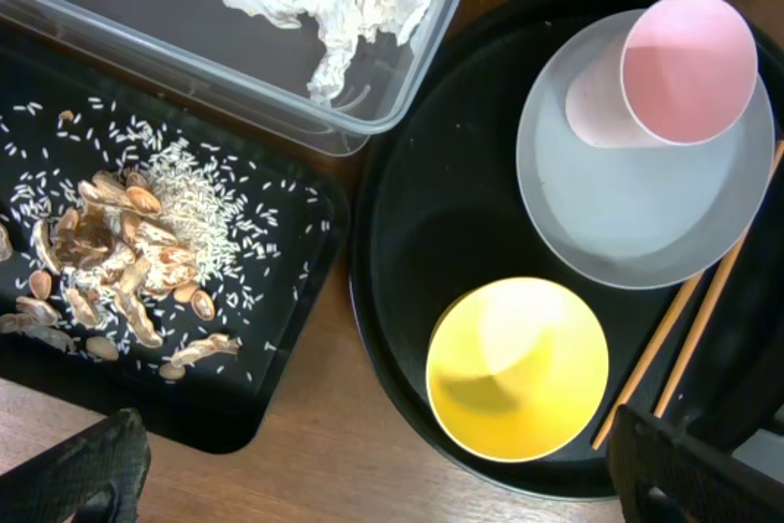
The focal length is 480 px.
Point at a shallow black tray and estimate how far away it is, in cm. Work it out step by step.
Location: (202, 410)
Edges: (40, 390), (163, 101)
Apparent size = sqrt((163 - 40)^2 + (390 - 101)^2) = 314 px
Physical size ≈ 19.5 cm
Distance = focal length * physical size / apparent size = 480 * 19.5 / 314 = 29.8 cm
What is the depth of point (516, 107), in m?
0.33
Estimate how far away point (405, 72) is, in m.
0.30
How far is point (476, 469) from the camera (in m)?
0.34
